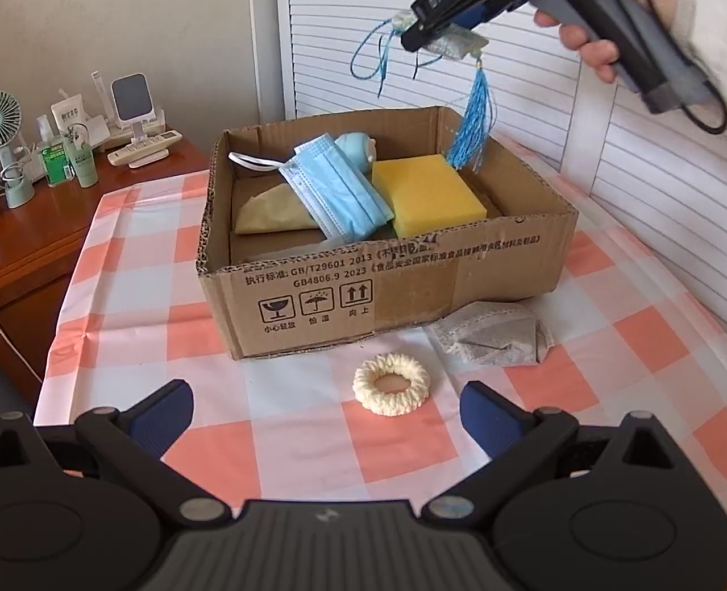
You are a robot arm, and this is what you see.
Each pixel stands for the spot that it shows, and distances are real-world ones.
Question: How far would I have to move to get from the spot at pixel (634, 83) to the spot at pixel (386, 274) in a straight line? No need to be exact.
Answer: As the crow flies, the spot at pixel (634, 83) to the spot at pixel (386, 274) is 8 in.

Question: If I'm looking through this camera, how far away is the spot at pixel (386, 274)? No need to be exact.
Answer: The range from the camera to the spot at pixel (386, 274) is 10 in.

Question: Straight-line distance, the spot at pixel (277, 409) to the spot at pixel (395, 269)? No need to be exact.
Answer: A straight line from the spot at pixel (277, 409) to the spot at pixel (395, 269) would be 4 in long.

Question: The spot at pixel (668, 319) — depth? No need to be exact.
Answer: In this image, the depth of the spot at pixel (668, 319) is roughly 11 in.

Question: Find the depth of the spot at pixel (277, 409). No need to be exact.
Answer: The spot at pixel (277, 409) lies at roughly 10 in from the camera.

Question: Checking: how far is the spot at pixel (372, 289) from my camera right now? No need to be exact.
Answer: From the viewpoint of this photo, the spot at pixel (372, 289) is 10 in away.

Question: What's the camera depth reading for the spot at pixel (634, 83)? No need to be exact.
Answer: The photo places the spot at pixel (634, 83) at a depth of 7 in.

